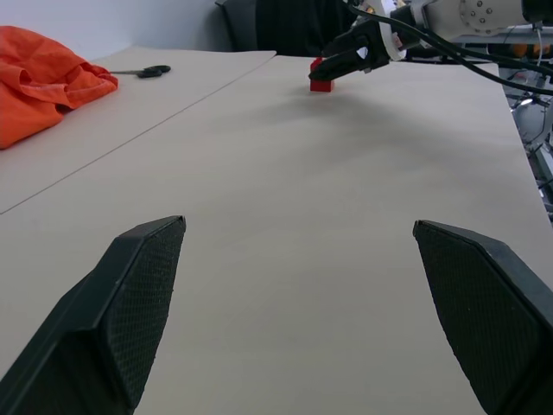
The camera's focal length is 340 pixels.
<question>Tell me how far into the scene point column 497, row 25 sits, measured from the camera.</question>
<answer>34.2 centimetres</answer>
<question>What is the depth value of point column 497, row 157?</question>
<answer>32.6 centimetres</answer>
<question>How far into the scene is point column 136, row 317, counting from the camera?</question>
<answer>6.8 centimetres</answer>
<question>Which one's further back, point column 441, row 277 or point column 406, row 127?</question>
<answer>point column 406, row 127</answer>
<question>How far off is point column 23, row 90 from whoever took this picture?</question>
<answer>41.3 centimetres</answer>
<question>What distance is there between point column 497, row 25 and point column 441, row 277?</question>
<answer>37.5 centimetres</answer>
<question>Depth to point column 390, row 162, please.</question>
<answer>32.8 centimetres</answer>
